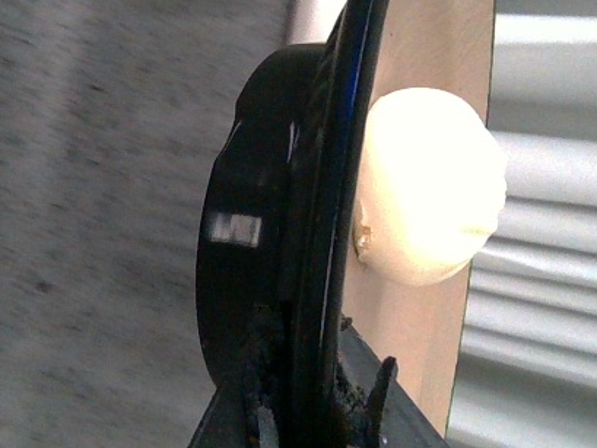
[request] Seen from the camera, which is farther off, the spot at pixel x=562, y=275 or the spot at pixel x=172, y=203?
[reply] The spot at pixel x=562, y=275
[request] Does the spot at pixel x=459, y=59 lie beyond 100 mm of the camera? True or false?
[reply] True
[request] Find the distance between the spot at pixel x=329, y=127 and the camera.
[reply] ~74 mm
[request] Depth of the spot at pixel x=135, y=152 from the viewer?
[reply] ~216 mm
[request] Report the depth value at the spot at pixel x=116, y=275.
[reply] ~218 mm
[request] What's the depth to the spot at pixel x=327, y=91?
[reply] ~77 mm
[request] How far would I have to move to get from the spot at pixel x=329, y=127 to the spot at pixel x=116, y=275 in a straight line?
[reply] ~165 mm
